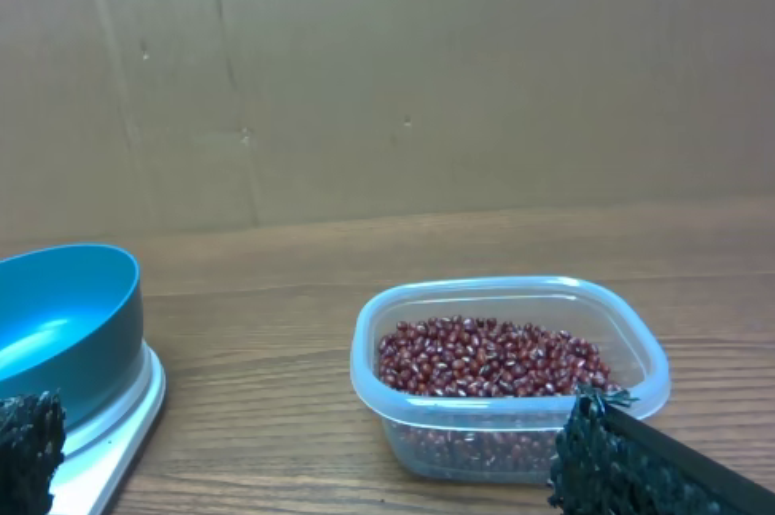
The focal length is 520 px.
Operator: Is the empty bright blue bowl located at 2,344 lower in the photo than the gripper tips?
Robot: No
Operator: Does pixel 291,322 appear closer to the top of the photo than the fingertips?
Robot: Yes
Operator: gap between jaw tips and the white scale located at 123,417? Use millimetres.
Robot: About 282 mm
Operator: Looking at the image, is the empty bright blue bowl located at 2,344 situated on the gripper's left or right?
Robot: Left
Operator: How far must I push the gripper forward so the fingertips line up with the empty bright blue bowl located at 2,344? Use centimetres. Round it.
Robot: About 24 cm
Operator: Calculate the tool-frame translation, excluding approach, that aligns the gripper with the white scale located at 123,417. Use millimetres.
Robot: Left 127 mm; down 176 mm
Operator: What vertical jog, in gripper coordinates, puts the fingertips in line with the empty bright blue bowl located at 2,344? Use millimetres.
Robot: Down 166 mm
